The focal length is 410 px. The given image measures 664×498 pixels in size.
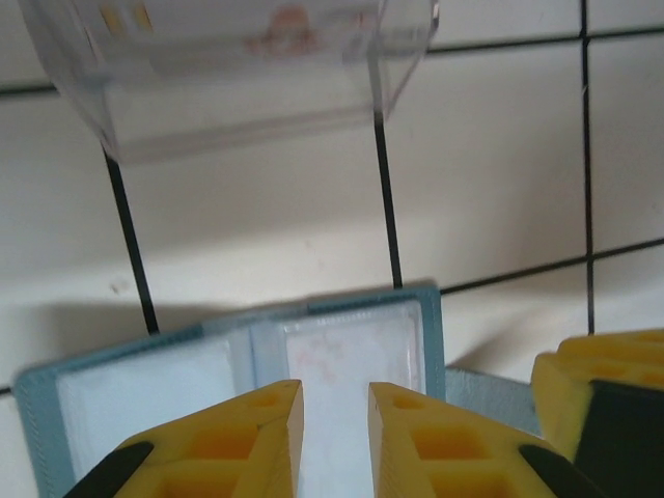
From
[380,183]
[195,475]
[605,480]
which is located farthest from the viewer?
[380,183]

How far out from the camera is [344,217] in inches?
6.53

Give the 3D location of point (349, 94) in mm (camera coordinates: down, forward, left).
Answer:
(-60, 157, -7)

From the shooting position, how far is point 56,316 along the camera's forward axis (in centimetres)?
14.7

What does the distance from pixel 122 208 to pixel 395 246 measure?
0.348 feet

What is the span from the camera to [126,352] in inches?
6.07

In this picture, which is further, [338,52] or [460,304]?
[460,304]

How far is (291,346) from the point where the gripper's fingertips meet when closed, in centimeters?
7.1

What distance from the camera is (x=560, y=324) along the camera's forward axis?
200mm

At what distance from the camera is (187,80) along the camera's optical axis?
14.3 cm

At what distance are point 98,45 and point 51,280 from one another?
0.082 meters

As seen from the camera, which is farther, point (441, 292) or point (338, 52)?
point (441, 292)

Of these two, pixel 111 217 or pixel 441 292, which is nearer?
pixel 111 217

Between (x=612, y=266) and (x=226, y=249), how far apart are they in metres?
0.185

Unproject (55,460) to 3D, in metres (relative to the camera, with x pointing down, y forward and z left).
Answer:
(0.079, 0.154, 0.104)

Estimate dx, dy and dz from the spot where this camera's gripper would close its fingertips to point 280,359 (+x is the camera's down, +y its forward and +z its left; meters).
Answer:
(0.009, 0.069, 0.021)

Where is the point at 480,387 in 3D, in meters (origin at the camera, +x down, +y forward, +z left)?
(0.061, 0.182, -0.067)

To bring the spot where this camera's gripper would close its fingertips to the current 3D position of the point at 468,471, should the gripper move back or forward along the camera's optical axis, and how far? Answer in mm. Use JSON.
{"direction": "back", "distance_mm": 37}

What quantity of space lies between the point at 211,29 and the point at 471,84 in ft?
0.346

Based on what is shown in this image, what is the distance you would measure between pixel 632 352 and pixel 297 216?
124mm

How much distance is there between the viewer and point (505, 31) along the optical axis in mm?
169

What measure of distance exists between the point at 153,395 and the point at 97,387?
0.021m

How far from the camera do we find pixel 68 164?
14.0 centimetres

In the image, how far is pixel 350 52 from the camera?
0.151m

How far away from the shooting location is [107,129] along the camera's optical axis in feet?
0.459

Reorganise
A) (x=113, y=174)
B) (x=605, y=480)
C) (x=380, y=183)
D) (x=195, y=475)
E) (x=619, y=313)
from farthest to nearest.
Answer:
(x=619, y=313) > (x=380, y=183) > (x=113, y=174) > (x=605, y=480) > (x=195, y=475)

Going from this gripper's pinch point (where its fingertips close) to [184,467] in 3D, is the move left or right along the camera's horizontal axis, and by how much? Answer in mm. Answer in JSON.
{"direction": "left", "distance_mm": 22}
